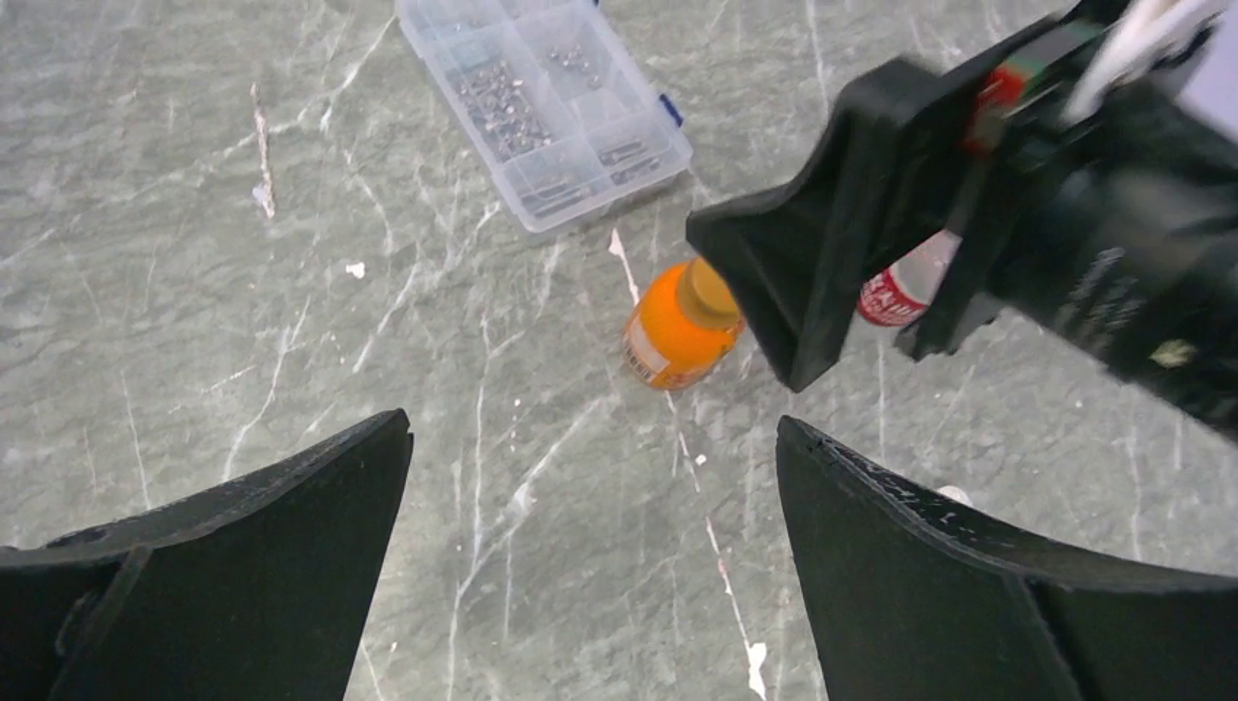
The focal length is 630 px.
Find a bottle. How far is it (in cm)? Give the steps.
Location: (685, 324)
Edge pixels: (646, 293), (716, 364)
Size in pixels = √((716 − 646)² + (364 − 293)²) = 100 px
Actual size ≈ 5.8 cm
Depth = focal length × actual size ÷ size in pixels = 630 × 5.8 ÷ 100 = 36.5 cm
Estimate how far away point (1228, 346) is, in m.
0.133
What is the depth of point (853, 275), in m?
0.169
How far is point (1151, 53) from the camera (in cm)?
14.4
